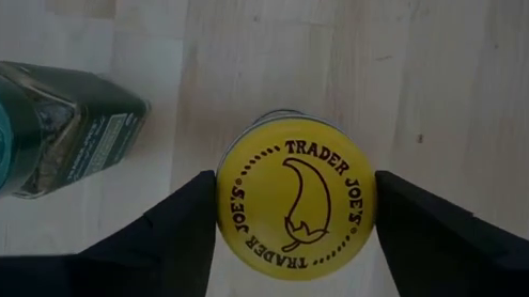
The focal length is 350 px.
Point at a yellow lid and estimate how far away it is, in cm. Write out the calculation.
Pixel: (296, 184)
Edges: (296, 119), (296, 279)
Size in the image = 279 - 119 = 160 px
Physical size ≈ 4.8 cm
Depth = focal length · physical size / size in the image = 350 · 4.8 / 160 = 10.5 cm
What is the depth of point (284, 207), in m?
0.099
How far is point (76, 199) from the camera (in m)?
0.215
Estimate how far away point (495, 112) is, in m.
0.199
